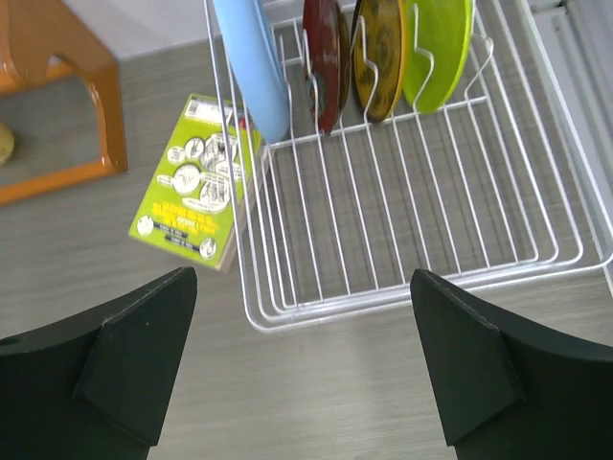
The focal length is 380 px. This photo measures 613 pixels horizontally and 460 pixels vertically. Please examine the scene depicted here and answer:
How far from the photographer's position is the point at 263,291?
441 mm

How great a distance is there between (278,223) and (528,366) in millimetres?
393

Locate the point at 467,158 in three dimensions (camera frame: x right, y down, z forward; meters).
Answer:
(0.187, -0.083, 0.436)

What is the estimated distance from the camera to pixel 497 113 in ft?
1.454

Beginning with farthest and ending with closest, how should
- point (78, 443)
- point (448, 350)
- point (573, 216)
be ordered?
point (573, 216), point (448, 350), point (78, 443)

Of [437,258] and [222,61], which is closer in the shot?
[437,258]

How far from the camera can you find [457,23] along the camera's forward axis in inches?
13.71

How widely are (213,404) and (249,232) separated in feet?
0.658

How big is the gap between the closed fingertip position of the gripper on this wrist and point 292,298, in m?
0.293

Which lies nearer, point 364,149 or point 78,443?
point 78,443

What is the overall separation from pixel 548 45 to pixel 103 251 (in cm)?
62.4

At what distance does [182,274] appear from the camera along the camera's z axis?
132 mm

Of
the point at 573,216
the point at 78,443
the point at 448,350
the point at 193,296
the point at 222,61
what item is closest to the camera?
the point at 78,443

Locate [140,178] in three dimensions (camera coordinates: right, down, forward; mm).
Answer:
(-222, -67, 494)

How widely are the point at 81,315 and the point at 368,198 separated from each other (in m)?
0.381

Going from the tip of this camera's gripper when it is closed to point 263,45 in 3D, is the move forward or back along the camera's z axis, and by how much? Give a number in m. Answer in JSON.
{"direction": "forward", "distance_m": 0.157}

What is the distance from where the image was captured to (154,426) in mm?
110

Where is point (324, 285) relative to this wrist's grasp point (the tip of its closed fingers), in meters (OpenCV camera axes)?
(0.022, 0.046, 0.284)

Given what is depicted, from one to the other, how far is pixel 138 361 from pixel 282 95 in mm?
292

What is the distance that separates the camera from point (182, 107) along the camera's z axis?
0.508m

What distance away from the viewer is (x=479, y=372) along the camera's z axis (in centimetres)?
9.0

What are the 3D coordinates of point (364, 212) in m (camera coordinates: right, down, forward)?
(0.066, -0.020, 0.441)

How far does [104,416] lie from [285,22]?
53.1 cm

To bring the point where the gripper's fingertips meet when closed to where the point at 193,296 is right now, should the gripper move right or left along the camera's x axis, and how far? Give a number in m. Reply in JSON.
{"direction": "left", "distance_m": 0.042}

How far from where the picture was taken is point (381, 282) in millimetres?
424

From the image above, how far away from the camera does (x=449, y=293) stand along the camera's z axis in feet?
0.361
